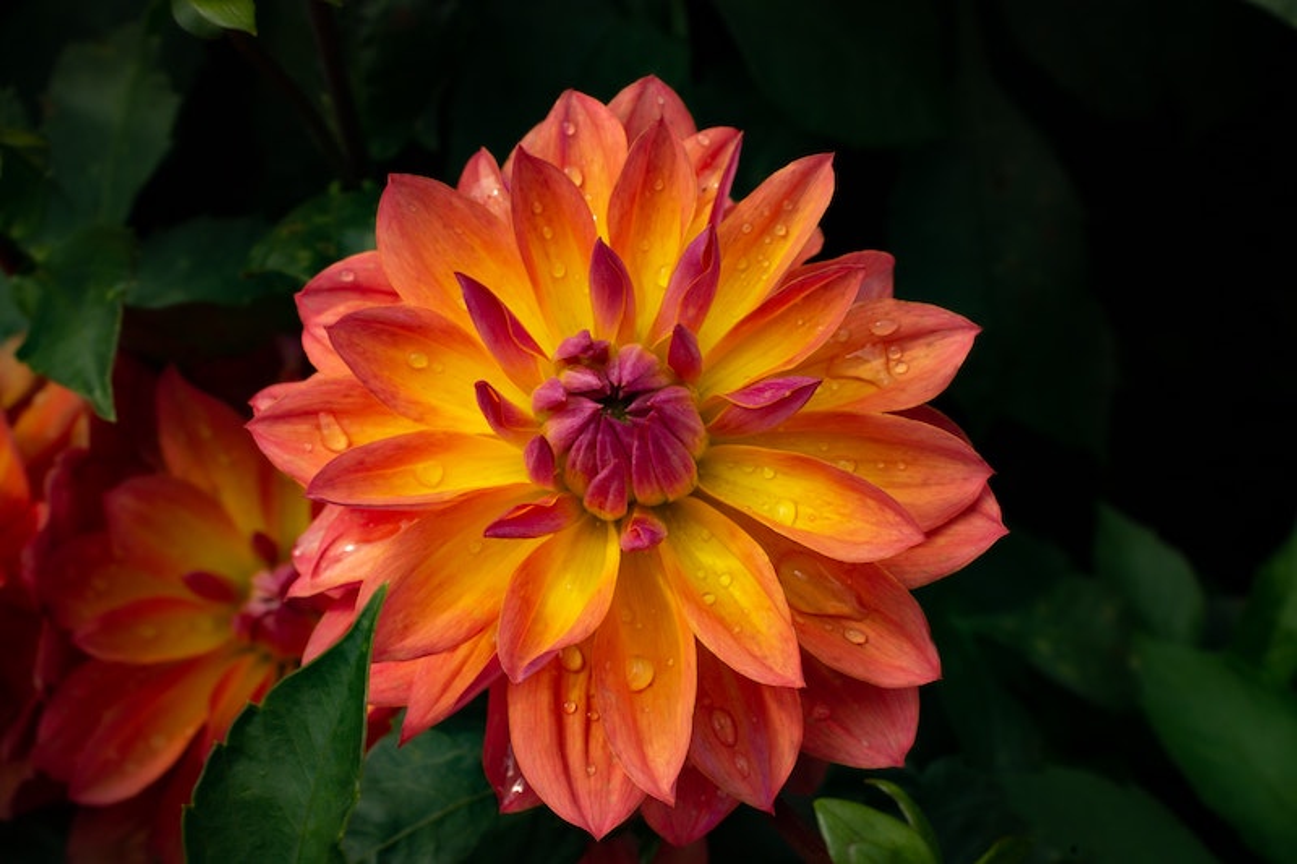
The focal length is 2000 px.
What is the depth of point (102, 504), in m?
0.359
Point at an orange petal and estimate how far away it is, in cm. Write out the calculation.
Location: (889, 457)
Opposite edges: (746, 438), (983, 487)
Span in the image = sqrt((983 - 746)^2 + (487 - 438)^2) = 242 px
Physical span ≈ 3.6 cm
Depth = focal length * physical span / span in the image = 2000 * 3.6 / 242 = 29.8 cm
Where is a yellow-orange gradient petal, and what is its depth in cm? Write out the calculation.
Location: (644, 676)
Opposite edges: (637, 553), (654, 796)
Span in the image = sqrt((654 - 637)^2 + (796 - 553)^2) = 244 px
Physical span ≈ 3.5 cm
Depth = focal length * physical span / span in the image = 2000 * 3.5 / 244 = 28.7 cm
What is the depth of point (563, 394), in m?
0.299
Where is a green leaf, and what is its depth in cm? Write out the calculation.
Location: (289, 762)
Opposite edges: (227, 859), (383, 594)
Span in the image = sqrt((383 - 227)^2 + (859 - 594)^2) = 308 px
Physical span ≈ 4.4 cm
Depth = focal length * physical span / span in the image = 2000 * 4.4 / 308 = 28.6 cm
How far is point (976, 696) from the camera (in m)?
0.395
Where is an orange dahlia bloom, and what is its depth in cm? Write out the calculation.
Location: (633, 467)
Opposite edges: (406, 175), (866, 765)
Span in the image = sqrt((866 - 406)^2 + (765 - 175)^2) = 748 px
Physical span ≈ 11.2 cm
Depth = focal length * physical span / span in the image = 2000 * 11.2 / 748 = 29.9 cm
